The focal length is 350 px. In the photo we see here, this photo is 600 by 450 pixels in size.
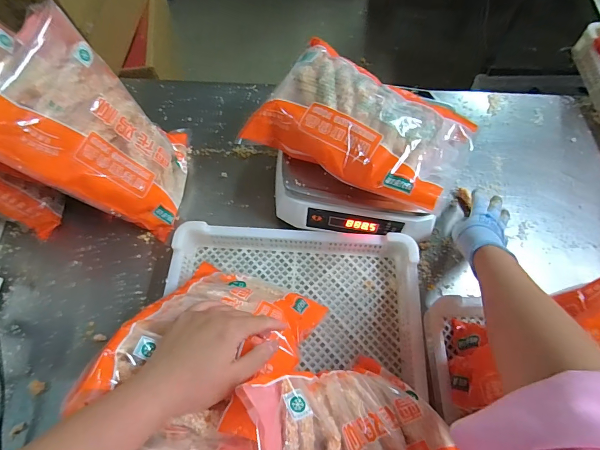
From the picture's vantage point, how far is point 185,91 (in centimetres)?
77.0

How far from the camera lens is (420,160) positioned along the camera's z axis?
478 millimetres

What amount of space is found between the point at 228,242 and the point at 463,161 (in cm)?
48.3

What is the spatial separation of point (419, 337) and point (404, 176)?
23.5 centimetres

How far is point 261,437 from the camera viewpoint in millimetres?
289

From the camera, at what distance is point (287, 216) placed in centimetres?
60.3

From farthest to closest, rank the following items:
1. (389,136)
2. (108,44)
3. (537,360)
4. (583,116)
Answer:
(108,44) → (583,116) → (389,136) → (537,360)

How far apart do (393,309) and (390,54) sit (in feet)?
6.36

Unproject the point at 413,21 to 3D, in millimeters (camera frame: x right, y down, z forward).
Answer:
(656, -1174, 2029)

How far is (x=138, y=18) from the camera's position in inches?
44.38

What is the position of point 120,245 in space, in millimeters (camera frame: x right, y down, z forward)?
(-316, 37, 621)

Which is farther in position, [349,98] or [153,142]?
[153,142]

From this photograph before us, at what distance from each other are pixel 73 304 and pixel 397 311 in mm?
528

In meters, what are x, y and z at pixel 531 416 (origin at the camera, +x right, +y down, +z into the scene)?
(0.163, 0.135, 0.248)

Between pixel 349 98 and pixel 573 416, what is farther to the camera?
pixel 349 98

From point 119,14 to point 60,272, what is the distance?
83.5 centimetres

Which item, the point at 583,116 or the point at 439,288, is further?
the point at 583,116

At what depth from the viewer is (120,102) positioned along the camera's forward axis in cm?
52.8

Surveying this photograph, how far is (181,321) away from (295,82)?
0.38 meters

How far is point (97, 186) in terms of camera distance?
0.52 m

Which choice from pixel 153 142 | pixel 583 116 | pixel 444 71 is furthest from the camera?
pixel 444 71

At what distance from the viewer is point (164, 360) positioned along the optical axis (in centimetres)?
33.0

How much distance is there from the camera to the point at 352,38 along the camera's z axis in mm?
2042
